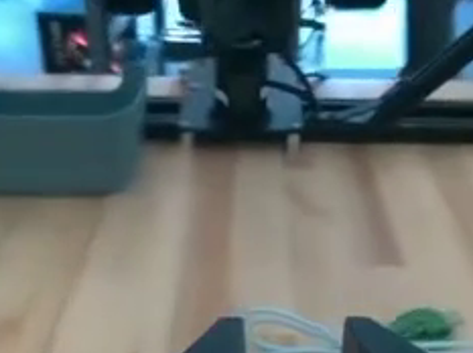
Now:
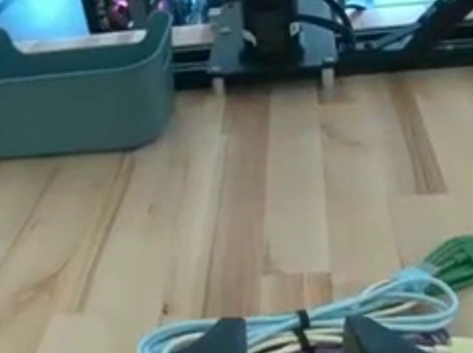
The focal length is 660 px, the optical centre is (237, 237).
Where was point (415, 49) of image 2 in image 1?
[376, 124]
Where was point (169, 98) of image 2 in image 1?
[138, 148]
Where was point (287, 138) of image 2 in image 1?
[252, 199]
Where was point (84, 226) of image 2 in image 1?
[50, 270]
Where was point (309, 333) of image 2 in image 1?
out of view
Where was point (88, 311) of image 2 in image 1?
out of view
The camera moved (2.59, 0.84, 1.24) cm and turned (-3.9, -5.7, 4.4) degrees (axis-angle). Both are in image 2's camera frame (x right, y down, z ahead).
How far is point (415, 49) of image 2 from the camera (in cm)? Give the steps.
Same point in image 1: (376, 124)
Lens distortion: small
Without the rotation = (376, 124) rotated by (3.9, 5.7, -4.4) degrees = (438, 60)
Shift in x = 438 − 415 = 23 px
Pixels from centre = 438 − 237 = 201 px
Depth = (focal length × move right − pixels from centre × move ahead) / shift = (660 × 2.59 − 201 × 1.24) / 23 = (1709.4 − 249.24) / 23 = 1460.16 / 23 = 63.5 cm
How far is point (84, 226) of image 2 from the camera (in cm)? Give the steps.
Same point in image 1: (50, 270)
Lens distortion: small
Without the rotation = (50, 270) rotated by (3.9, 5.7, -4.4) degrees = (121, 236)
Shift in x = 121 − 84 = 37 px
Pixels from centre = 121 − 237 = -116 px
Depth = (focal length × move right − pixels from centre × move ahead) / shift = (660 × 2.59 − (-116) × 1.24) / 37 = (1709.4 − (-143.84)) / 37 = 1853.24 / 37 = 50.1 cm
